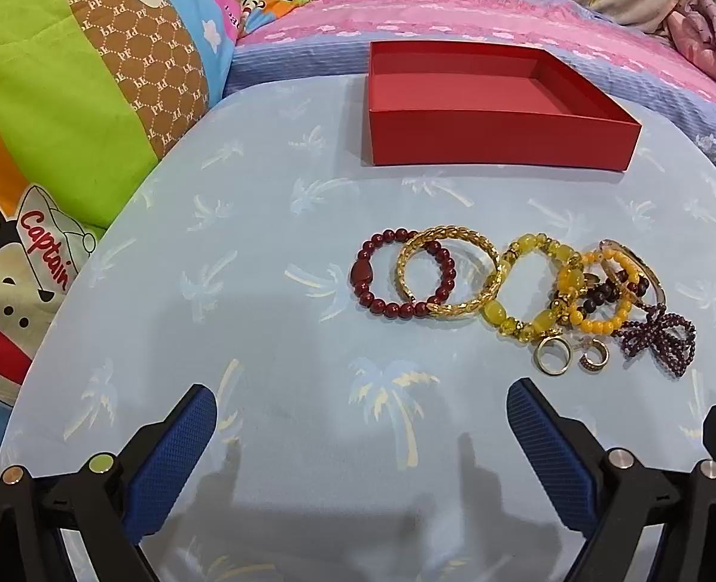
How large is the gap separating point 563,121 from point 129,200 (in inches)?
15.98

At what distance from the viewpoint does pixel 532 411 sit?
9.4cm

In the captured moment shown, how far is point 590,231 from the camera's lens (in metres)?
0.22

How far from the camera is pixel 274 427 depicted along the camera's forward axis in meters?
0.16

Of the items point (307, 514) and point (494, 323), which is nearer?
point (307, 514)

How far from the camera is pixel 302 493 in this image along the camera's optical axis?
0.14m

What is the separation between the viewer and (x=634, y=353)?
15.7 centimetres

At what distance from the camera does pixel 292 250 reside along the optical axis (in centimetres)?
23.2

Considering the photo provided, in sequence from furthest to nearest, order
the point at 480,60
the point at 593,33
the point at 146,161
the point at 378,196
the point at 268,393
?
the point at 593,33 → the point at 480,60 → the point at 146,161 → the point at 378,196 → the point at 268,393

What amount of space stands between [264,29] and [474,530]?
79.5cm

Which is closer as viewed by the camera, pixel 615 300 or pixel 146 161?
pixel 615 300

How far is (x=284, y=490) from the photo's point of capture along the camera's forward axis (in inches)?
5.56

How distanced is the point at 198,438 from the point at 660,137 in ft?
1.73

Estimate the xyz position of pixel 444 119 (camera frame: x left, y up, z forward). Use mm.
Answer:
(-64, 127, 248)

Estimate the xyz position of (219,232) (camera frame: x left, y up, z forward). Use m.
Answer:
(0.100, 0.042, 0.250)

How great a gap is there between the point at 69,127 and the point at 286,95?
26.7 cm

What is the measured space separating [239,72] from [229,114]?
0.568ft

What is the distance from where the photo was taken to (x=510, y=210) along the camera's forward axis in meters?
0.24

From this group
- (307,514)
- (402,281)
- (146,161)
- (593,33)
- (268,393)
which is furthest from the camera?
(593,33)

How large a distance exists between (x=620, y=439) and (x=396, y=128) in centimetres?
24.9

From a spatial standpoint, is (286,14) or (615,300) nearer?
(615,300)

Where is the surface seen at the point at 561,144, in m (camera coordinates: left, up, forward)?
(-0.169, 0.120, 0.253)

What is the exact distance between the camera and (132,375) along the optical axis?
7.08 inches
